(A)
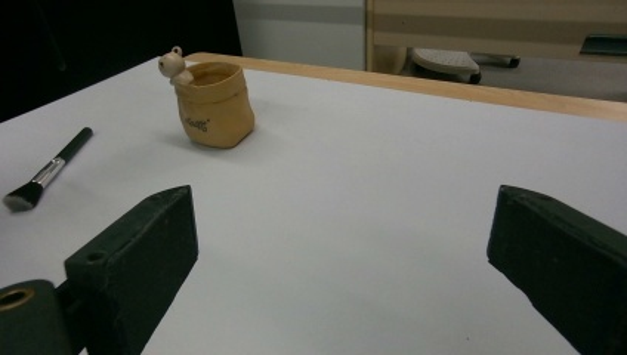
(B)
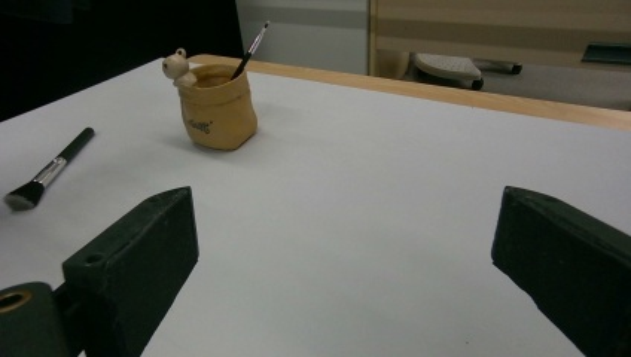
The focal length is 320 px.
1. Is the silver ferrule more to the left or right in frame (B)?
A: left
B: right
A
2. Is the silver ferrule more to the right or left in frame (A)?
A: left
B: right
A
